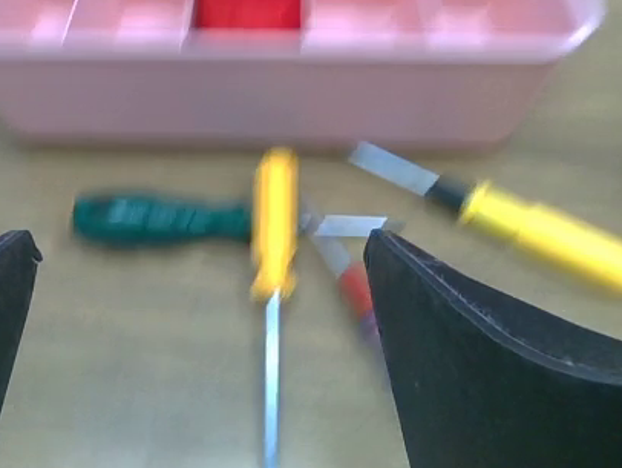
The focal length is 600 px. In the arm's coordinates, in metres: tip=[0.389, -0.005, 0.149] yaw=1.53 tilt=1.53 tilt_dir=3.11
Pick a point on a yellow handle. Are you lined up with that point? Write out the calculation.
Yellow handle: at (564, 240)
Going straight down, the gripper lands at: (225, 405)
Offset right in the picture ≈ 0.157 m
Offset up in the picture ≈ 0.064 m
Picture right, in the arm's axes = (cos(yaw), sin(yaw)) = (cos(1.53), sin(1.53)) = (0.041, 0.999)
Picture up, in the arm's axes = (-sin(yaw), cos(yaw)) = (-0.999, 0.041)
Move = offset right · picture right + offset up · picture up = 0.157 · (0.041, 0.999) + 0.064 · (-0.999, 0.041) = (-0.057, 0.159) m
Target = tip + move = (0.389, -0.005) + (-0.057, 0.159) = (0.332, 0.154) m
Length of the move = √((-0.057)² + 0.159²) = 0.169 m
Lined up (within 0.02 m)? 0.169 ≥ 0.02, so no
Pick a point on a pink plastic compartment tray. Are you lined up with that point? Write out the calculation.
Pink plastic compartment tray: at (489, 23)
Going straight down, the gripper lands at: (225, 405)
Offset right in the picture ≈ 0.162 m
Offset up in the picture ≈ 0.217 m
Picture right, in the arm's axes = (cos(yaw), sin(yaw)) = (cos(1.53), sin(1.53)) = (0.041, 0.999)
Picture up, in the arm's axes = (-sin(yaw), cos(yaw)) = (-0.999, 0.041)
Move = offset right · picture right + offset up · picture up = 0.162 · (0.041, 0.999) + 0.217 · (-0.999, 0.041) = (-0.210, 0.171) m
Target = tip + move = (0.389, -0.005) + (-0.210, 0.171) = (0.179, 0.166) m
Length of the move = √((-0.210)² + 0.171²) = 0.271 m
Lined up (within 0.02 m)? 0.271 ≥ 0.02, so no
